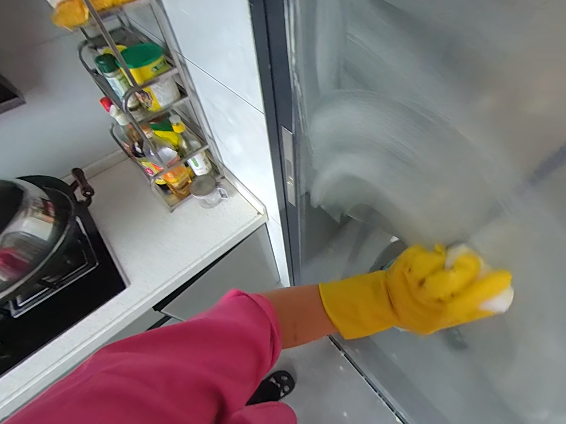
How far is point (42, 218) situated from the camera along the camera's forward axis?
0.639 meters

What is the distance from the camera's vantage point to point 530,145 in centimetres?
18.1

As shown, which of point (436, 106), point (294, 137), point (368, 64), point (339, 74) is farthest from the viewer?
point (294, 137)

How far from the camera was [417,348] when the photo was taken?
3.883 feet

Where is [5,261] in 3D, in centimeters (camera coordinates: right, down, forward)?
(-62.3, 11.1, 56.3)

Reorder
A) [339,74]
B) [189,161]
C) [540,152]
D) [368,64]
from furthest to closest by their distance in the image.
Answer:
[189,161], [339,74], [368,64], [540,152]

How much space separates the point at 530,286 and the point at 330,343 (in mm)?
1177

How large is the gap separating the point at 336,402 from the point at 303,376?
0.183m

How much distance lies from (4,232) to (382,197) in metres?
0.763

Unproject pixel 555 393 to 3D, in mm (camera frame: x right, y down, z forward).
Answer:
(330, 221, 304)

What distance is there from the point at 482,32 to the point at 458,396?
1.368 metres

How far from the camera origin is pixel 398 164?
280mm

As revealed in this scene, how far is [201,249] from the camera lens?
74.8cm

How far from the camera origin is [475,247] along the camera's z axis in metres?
0.268

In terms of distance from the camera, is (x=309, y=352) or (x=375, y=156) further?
(x=309, y=352)

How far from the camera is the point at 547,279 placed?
9.10 inches

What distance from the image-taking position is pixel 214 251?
740 millimetres

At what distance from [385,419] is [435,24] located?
4.696 ft

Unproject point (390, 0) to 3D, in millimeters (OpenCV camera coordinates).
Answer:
(83, -164, 193)

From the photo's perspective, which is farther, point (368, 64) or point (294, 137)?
point (294, 137)

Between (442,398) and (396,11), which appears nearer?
(396,11)

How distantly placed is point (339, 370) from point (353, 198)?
1.159m

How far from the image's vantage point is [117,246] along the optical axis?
2.553ft
